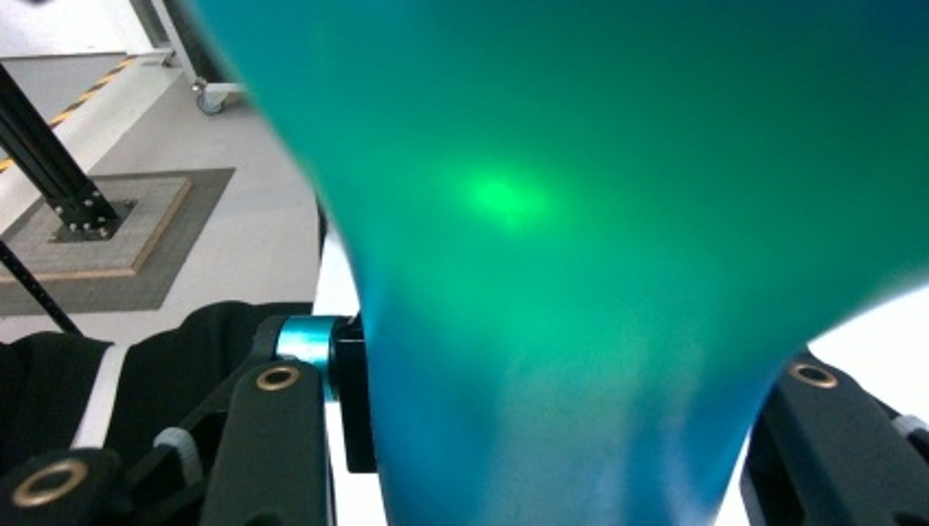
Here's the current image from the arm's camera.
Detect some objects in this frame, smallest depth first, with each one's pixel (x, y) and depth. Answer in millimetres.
- black metal post: [82, 207], 1228 mm
- metal cart: [211, 86], 1628 mm

